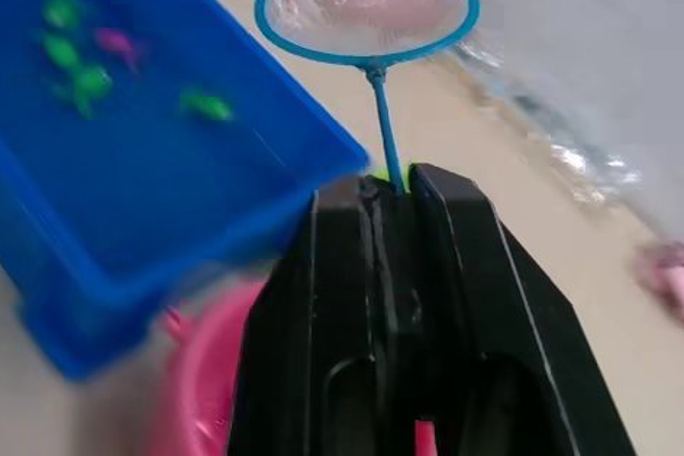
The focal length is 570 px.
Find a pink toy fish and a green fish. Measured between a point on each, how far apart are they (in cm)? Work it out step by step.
Pink toy fish: at (112, 41), depth ≈ 36.2 cm
Green fish: at (196, 102), depth ≈ 35.7 cm
Gap across the image ≈ 6.8 cm
Depth gap = 36.2 - 35.7 = 0.5 cm
Straight-line distance = √(gap across the image² + depth gap²) = √(6.8² + 0.5²) = 6.8 cm
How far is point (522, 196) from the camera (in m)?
0.56
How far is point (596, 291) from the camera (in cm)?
51.7
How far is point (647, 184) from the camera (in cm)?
60.2
